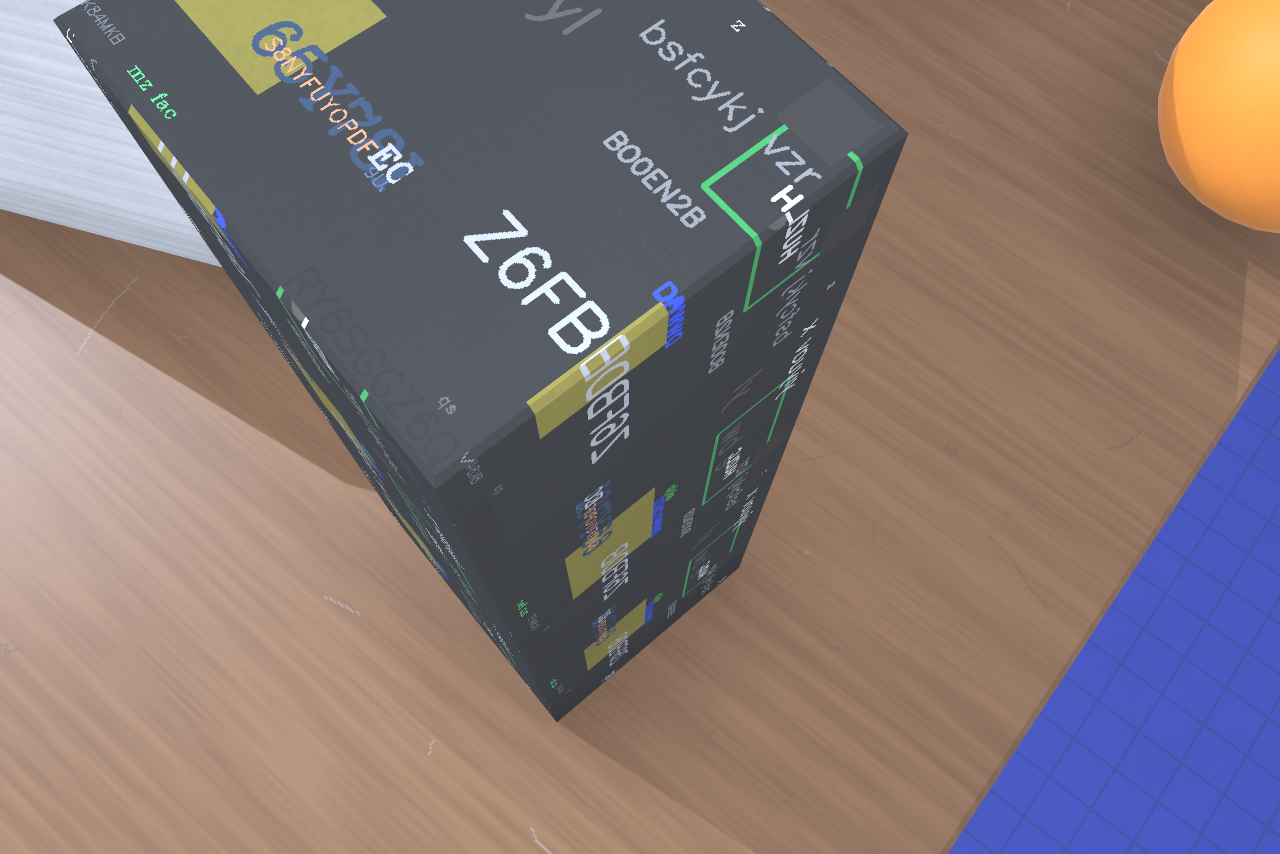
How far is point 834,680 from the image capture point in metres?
0.29

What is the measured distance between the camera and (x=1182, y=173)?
324mm

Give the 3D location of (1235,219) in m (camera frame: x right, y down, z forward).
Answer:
(0.181, -0.063, 0.324)

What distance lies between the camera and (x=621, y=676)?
0.29 metres

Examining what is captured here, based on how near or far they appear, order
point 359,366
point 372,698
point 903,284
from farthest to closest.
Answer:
point 903,284 → point 372,698 → point 359,366

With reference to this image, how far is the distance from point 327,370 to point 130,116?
0.04 m

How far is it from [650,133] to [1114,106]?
30.1cm

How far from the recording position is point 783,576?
0.30 m

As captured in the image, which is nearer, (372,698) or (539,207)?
(539,207)

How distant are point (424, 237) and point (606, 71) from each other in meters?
0.03

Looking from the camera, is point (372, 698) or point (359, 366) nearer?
point (359, 366)

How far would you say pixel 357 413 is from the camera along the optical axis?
0.13 metres

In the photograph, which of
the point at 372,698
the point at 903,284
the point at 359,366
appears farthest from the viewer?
the point at 903,284

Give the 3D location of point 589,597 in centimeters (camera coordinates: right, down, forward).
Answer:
(-0.9, 3.0, 19.0)

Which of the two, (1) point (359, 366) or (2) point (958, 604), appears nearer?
(1) point (359, 366)

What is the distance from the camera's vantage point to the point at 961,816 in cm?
27.5

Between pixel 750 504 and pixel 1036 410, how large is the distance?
0.13 metres

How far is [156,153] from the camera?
0.12 m

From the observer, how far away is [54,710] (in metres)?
0.28

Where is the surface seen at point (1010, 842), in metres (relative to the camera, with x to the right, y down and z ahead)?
(0.377, 0.423, 1.081)

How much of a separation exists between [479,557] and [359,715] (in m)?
0.17

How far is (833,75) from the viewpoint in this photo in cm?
12.1

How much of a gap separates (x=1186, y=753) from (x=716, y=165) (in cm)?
120.7
